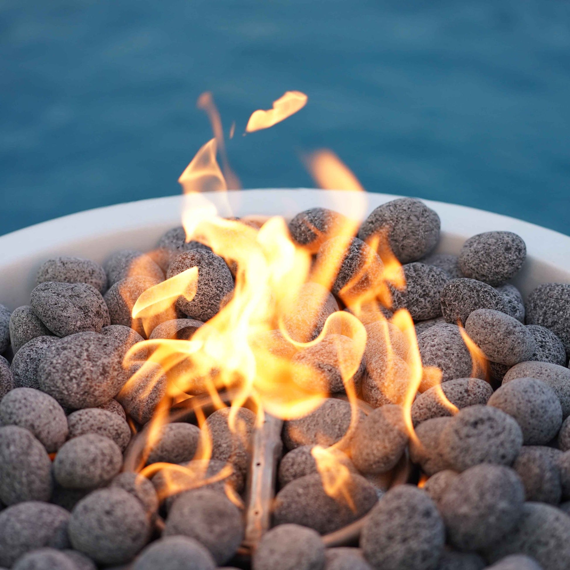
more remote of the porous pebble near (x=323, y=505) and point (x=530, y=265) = point (x=530, y=265)
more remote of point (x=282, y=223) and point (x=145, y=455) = point (x=282, y=223)
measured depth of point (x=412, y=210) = 91.9 cm
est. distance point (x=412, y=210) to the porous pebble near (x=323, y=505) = 32.2 cm
